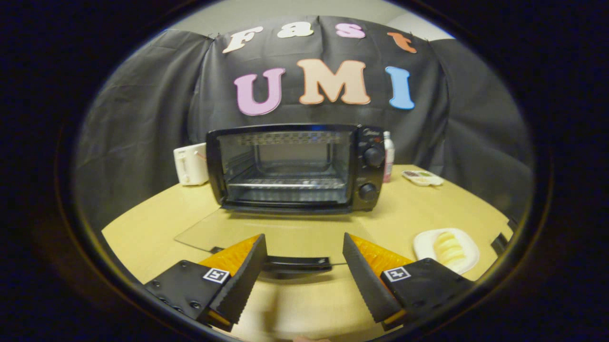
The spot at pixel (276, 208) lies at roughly 0.303 m from the camera.
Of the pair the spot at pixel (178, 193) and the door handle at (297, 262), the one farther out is the spot at pixel (178, 193).
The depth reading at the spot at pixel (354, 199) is 0.292 m.
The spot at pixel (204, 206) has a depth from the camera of 0.338 m.
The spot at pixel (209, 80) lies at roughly 0.635 m from the camera.
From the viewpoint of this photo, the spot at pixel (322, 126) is 0.249 m away.
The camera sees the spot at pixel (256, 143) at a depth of 0.322 m.
